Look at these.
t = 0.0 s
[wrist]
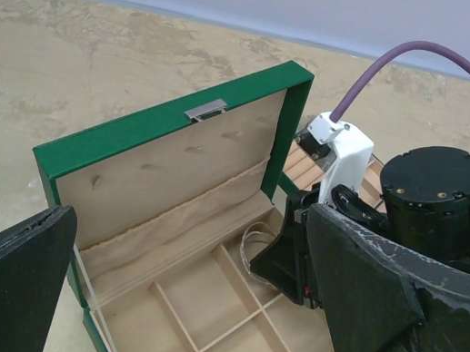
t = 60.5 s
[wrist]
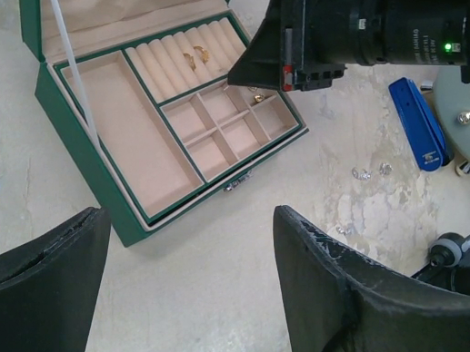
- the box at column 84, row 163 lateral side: left
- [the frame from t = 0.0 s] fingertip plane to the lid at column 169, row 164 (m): 0.12
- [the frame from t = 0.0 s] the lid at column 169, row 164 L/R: left
